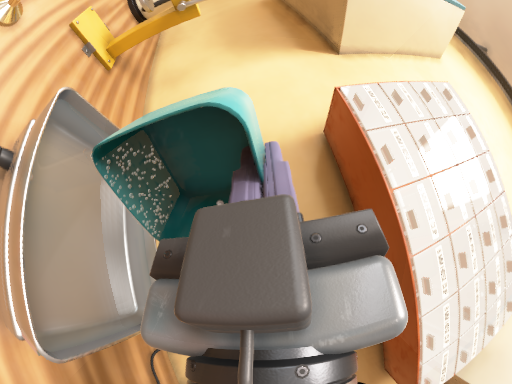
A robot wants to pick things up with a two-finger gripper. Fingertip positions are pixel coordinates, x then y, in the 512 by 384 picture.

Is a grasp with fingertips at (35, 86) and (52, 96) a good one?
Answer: No

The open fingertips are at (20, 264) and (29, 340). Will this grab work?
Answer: No

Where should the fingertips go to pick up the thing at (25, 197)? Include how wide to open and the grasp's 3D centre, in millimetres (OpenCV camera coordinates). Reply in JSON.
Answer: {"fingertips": [[7, 194], [34, 203]], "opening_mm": 27, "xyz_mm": [-173, 5, 70]}

